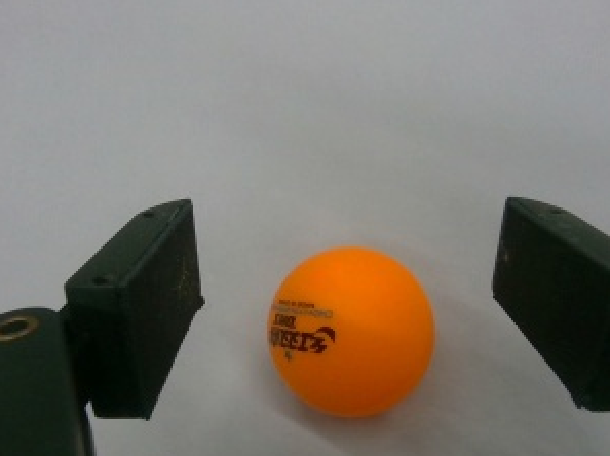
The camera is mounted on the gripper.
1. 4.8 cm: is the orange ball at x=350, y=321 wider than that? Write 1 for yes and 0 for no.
0
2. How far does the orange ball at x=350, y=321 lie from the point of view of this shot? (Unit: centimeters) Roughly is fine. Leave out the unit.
9
